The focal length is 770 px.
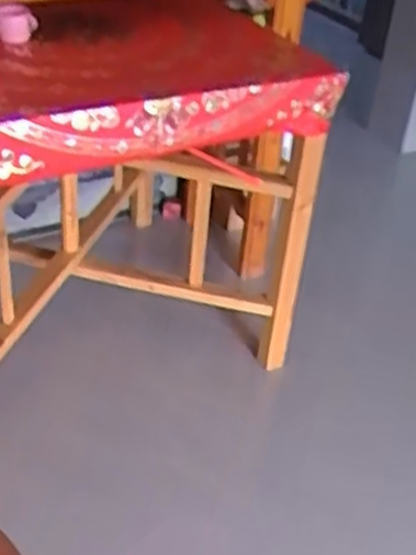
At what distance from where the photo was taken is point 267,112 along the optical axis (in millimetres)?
1732

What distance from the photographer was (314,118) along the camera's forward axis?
173.7cm

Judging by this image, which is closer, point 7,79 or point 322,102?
point 7,79

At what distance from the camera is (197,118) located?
164.6cm

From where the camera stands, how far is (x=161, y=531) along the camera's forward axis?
7.845 ft

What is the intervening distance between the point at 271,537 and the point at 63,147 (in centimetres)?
131.0

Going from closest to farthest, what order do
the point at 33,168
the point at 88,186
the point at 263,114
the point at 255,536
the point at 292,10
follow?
the point at 33,168 → the point at 263,114 → the point at 292,10 → the point at 255,536 → the point at 88,186

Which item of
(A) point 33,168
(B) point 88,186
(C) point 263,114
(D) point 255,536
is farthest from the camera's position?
(B) point 88,186

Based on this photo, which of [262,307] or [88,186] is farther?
[88,186]

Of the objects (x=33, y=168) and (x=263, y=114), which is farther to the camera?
(x=263, y=114)

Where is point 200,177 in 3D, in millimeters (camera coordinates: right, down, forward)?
(-20, -245, 1957)

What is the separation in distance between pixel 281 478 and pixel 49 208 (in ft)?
3.661

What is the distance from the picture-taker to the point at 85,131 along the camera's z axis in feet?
4.989

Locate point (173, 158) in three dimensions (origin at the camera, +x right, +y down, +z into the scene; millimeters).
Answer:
(-85, -288, 1936)

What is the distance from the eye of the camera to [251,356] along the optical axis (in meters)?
2.248

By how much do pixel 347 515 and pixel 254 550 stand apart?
0.339 meters

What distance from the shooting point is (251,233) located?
2503 millimetres

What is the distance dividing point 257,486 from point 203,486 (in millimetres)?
179

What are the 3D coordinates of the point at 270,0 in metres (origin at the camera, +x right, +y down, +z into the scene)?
(0.162, -0.728, 2.161)

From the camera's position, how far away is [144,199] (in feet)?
9.275

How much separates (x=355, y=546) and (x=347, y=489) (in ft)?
0.501

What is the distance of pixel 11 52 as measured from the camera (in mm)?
1715

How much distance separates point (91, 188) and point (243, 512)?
3.779 ft
